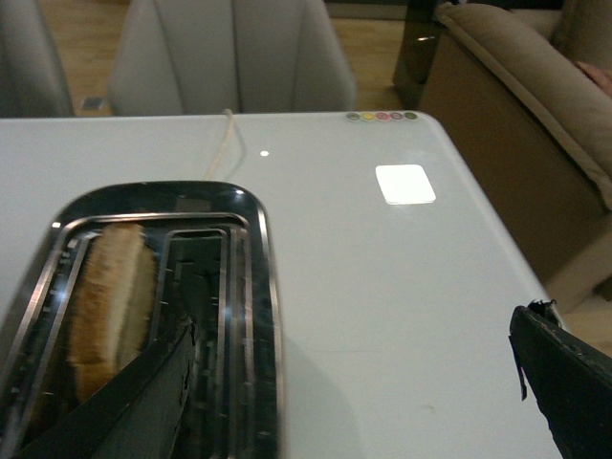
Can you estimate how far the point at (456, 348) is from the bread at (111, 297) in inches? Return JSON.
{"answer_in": 14.4}
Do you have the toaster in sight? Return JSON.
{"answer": true}
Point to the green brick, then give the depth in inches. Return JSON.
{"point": null, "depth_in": null}
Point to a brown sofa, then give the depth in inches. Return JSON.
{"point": [516, 86], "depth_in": 43.3}
